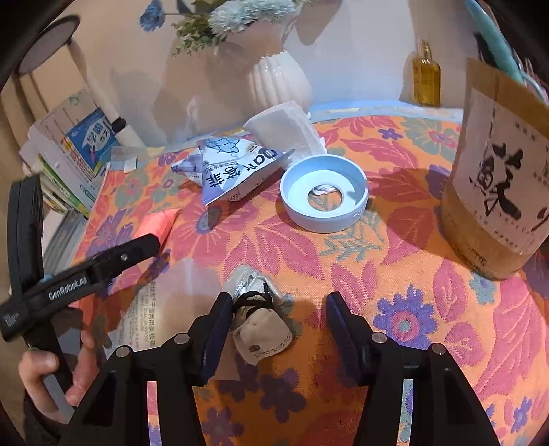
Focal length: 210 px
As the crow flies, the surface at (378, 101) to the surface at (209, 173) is 34.9 centimetres.
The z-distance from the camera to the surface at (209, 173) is 16.9 centimetres.
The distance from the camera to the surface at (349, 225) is 14.8 centimetres.
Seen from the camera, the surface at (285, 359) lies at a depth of 11.0 centimetres.
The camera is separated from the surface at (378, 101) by 29.8 centimetres.
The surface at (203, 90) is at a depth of 32.3 centimetres.
